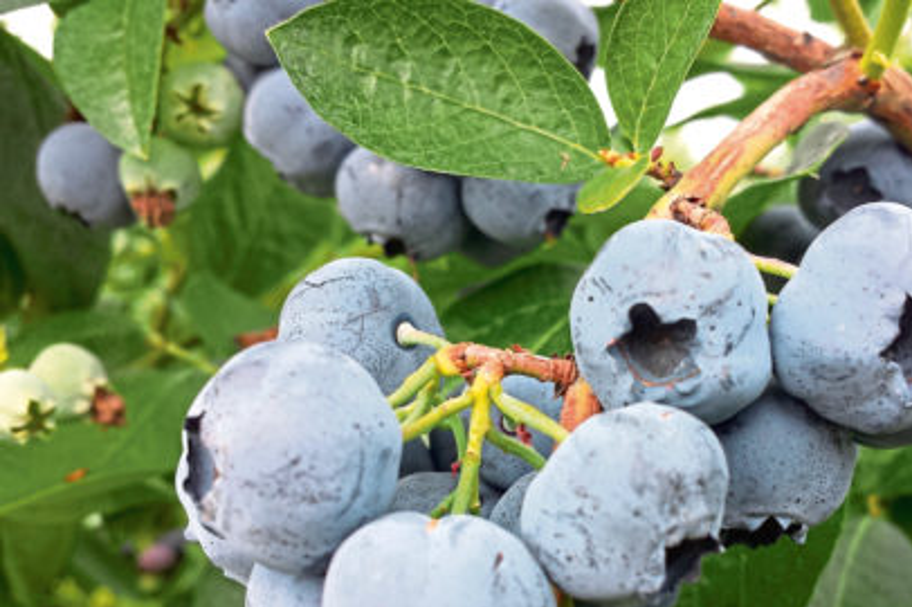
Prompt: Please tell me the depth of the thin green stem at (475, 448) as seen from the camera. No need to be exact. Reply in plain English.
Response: 5 inches or so.

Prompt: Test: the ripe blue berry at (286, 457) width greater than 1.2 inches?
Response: no

